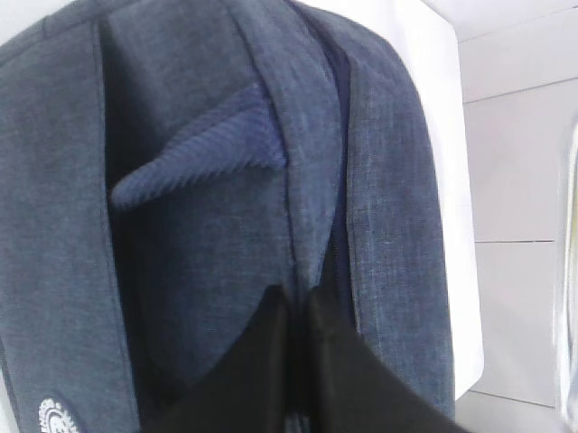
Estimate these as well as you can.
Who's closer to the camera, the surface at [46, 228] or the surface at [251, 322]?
Depth-wise, of the surface at [46, 228] and the surface at [251, 322], the nearer is the surface at [251, 322].
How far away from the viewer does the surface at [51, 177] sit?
Relative to the camera, the surface at [51, 177] sits at a depth of 124 millimeters.
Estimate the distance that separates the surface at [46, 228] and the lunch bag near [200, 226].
The Euclidean distance from the surface at [46, 228] to the lunch bag near [200, 226] measures 47 millimeters.
